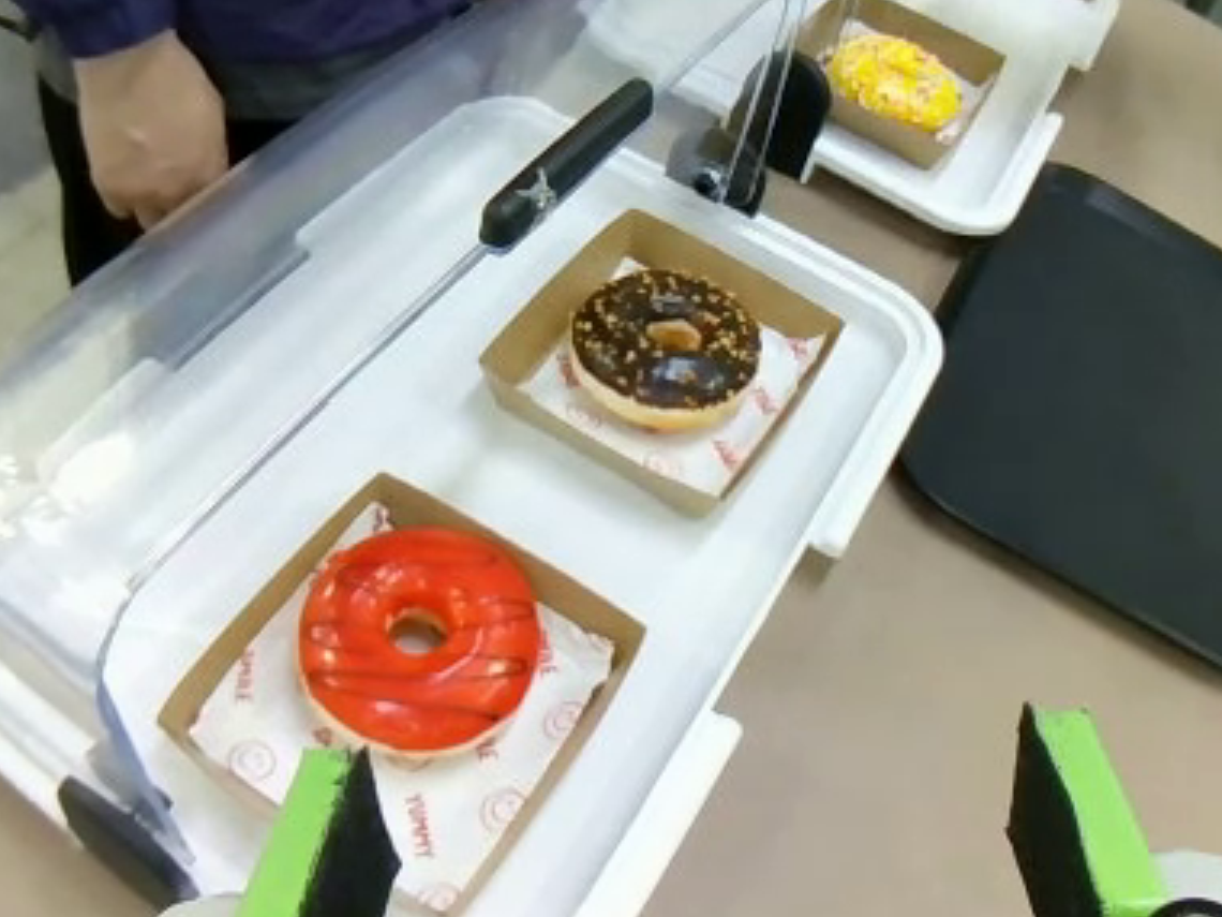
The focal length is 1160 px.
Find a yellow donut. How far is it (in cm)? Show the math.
Position in the image: (885, 75)
Edge pixels: (832, 56), (960, 101)
Apparent size = √((960 - 832)² + (101 - 56)²) = 136 px
Real size ≈ 9.1 cm
Depth = focal length · real size / apparent size = 1160 · 9.1 / 136 = 77.6 cm
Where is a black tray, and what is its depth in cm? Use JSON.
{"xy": [1123, 423], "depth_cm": 63.1}
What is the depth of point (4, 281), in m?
1.59
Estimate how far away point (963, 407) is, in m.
0.61
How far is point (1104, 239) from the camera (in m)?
0.74
